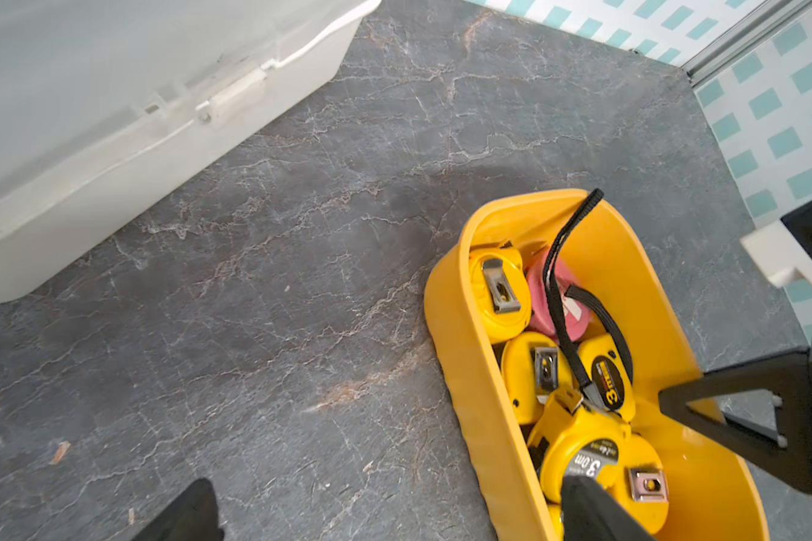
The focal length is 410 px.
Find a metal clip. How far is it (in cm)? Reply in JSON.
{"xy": [507, 304], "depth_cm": 25.9}
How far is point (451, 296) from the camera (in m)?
0.226
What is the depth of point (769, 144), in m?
0.570
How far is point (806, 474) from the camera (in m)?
0.220
